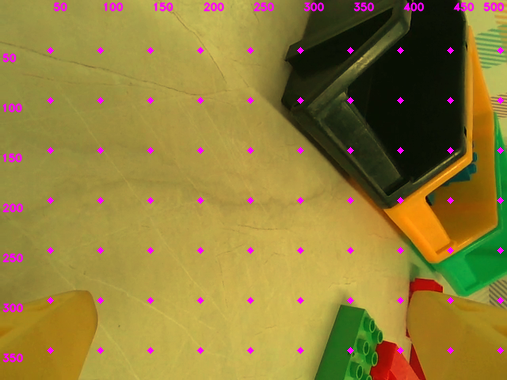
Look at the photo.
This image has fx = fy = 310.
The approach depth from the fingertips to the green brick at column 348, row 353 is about 7 cm.
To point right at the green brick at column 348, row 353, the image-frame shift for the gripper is down.
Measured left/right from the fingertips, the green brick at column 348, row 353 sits 7 cm right.
